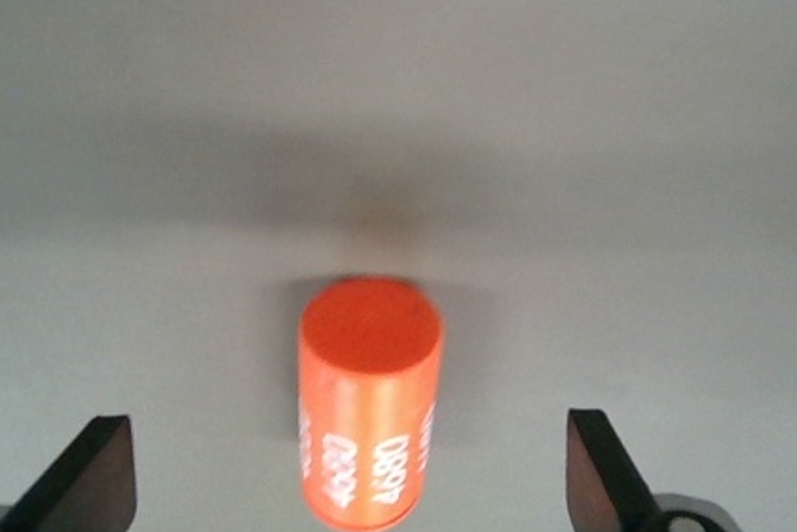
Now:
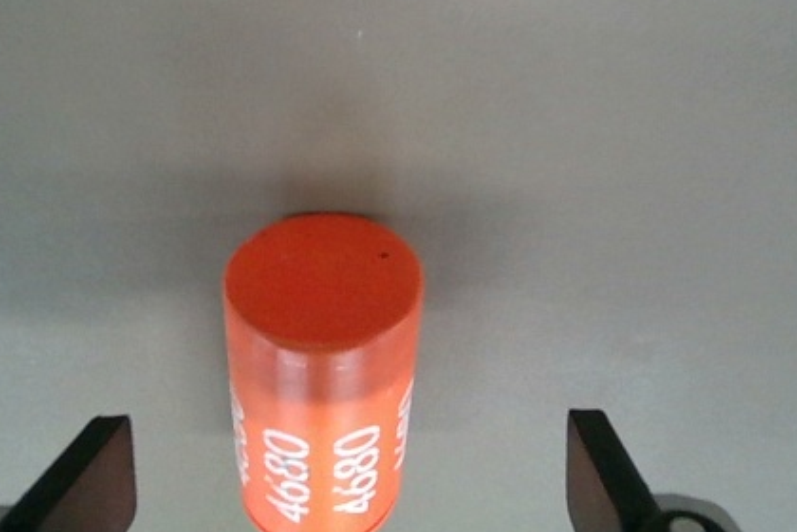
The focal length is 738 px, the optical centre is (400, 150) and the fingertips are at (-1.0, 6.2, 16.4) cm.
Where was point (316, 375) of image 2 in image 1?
[363, 397]
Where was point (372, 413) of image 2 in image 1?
[403, 426]
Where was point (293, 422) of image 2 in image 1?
[345, 430]
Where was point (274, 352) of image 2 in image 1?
[334, 378]
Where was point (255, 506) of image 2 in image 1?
[313, 494]
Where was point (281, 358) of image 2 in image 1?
[339, 383]
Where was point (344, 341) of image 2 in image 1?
[384, 372]
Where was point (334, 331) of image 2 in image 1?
[378, 365]
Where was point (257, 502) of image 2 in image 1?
[314, 491]
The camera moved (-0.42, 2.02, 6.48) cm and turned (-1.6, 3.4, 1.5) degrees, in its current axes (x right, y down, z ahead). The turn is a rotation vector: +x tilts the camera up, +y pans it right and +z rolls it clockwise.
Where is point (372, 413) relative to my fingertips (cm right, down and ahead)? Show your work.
Match in image 1: (403, 426)
Lens distortion: small, but the parallax is too slight for a reliable depth
Depth ≈ 17.1 cm
Right of the camera = (x − centre x) × depth / focal length = (372 − 400) × 17.1 / 738 = -0.6 cm
Down from the camera = (y − centre y) × depth / focal length = (413 − 150) × 17.1 / 738 = 6.1 cm
From the fingertips = (right, down, depth) − fingertips = (-0.6, 6.1, 17.1) − (-1.0, 6.2, 16.4) = (0.4, -0.1, 0.7) cm
Would the fingertips close on that exact spot? maybe
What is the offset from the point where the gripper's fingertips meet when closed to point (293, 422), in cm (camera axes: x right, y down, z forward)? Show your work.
Match in image 1: (345, 430)
Lens distortion: small
Without the rotation = (345, 430) rotated by (1.6, -3.4, -1.5) degrees = (309, 410)
Shift in x = 309 − 293 = 16 px
Pixels from centre = 309 − 400 = -91 px
Depth = (focal length × move right − pixels from centre × move ahead) / shift = (738 × (-0.42) − (-91) × 6.48) / 16 = (-309.96 − (-589.68)) / 16 = 279.72 / 16 = 17.5 cm
Right of the camera = (x − centre x) × depth / focal length = (293 − 400) × 17.5 / 738 = -2.5 cm
Down from the camera = (y − centre y) × depth / focal length = (422 − 150) × 17.5 / 738 = 6.4 cm
From the fingertips = (right, down, depth) − fingertips = (-2.5, 6.4, 17.5) − (-1.0, 6.2, 16.4) = (-1.5, 0.2, 1.1) cm
Would the fingertips close on that exact spot? maybe
